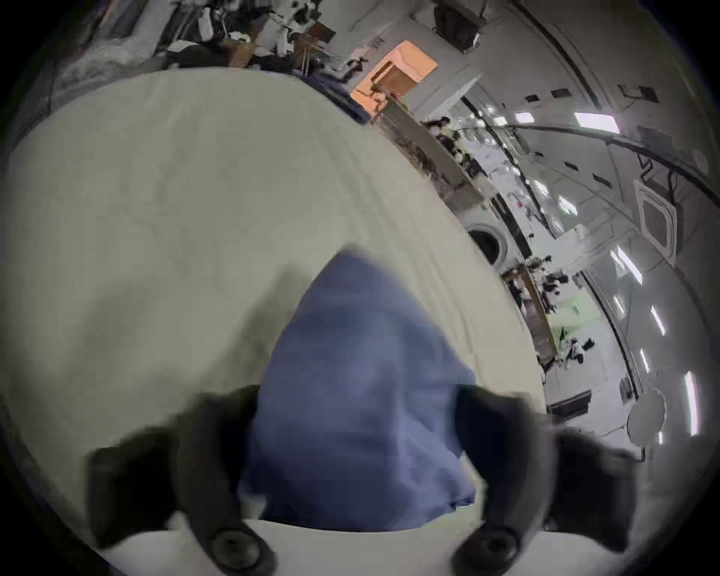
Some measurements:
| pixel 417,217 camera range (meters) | 0.43 |
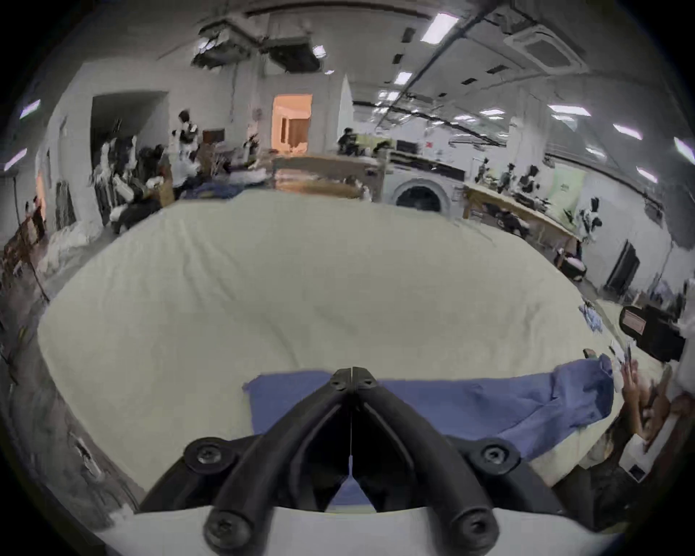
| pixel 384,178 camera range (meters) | 1.26 |
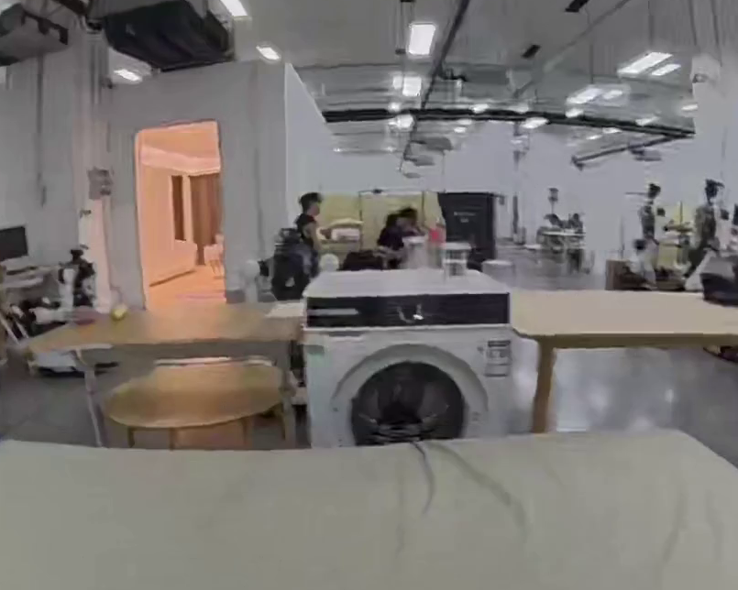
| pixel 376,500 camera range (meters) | 0.84 |
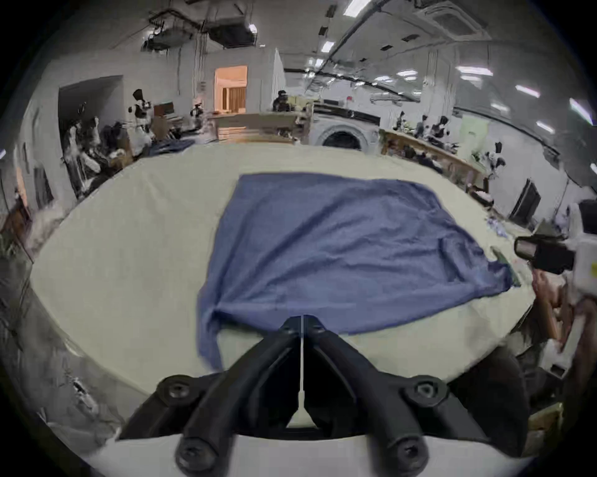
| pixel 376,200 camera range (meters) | 0.39 |
